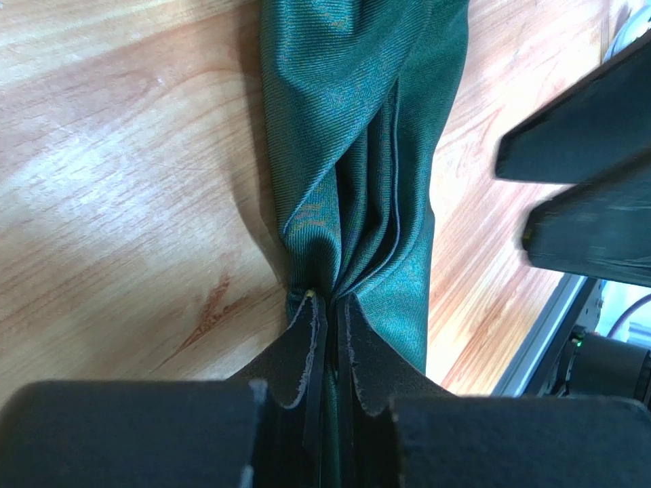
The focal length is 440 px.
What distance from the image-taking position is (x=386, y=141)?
145 mm

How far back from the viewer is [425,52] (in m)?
0.16

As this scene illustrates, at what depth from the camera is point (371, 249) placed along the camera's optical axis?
0.475ft

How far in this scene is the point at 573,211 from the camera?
8.4cm

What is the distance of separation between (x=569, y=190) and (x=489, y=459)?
0.07 m

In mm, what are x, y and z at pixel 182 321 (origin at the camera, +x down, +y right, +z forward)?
(21, -39, 122)

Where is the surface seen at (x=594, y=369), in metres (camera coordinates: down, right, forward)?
(0.108, 0.231, 0.370)

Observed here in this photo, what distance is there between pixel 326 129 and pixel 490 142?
0.15 m

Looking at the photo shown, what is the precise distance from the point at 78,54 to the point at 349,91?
0.07m

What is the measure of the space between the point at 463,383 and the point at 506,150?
18.4cm

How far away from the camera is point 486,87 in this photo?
0.22m

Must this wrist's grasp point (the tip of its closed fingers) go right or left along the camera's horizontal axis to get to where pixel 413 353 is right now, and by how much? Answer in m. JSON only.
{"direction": "right", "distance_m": 0.033}

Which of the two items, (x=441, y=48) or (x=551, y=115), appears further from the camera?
(x=441, y=48)

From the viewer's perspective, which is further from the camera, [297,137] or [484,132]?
[484,132]

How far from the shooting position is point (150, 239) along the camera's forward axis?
111mm

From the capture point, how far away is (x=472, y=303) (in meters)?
0.26

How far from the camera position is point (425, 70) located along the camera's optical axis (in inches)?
6.23

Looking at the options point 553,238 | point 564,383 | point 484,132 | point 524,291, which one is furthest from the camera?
point 564,383

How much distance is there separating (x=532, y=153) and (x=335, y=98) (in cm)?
5.8

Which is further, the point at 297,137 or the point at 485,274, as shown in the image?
the point at 485,274

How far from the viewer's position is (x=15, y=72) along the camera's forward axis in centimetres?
8.6

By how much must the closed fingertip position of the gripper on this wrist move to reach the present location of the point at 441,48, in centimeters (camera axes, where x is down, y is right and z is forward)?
(-9.2, 4.0, 1.0)

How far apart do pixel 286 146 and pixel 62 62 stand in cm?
5.6

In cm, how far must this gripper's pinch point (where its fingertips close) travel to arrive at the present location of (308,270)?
1.7

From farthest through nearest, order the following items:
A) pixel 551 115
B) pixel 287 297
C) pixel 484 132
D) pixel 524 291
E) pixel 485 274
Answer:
1. pixel 524 291
2. pixel 485 274
3. pixel 484 132
4. pixel 287 297
5. pixel 551 115

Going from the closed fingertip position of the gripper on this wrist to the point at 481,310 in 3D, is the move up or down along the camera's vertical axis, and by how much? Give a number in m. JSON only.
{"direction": "down", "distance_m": 0.020}

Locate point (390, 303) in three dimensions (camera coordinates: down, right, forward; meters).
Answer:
(0.022, 0.025, 0.164)
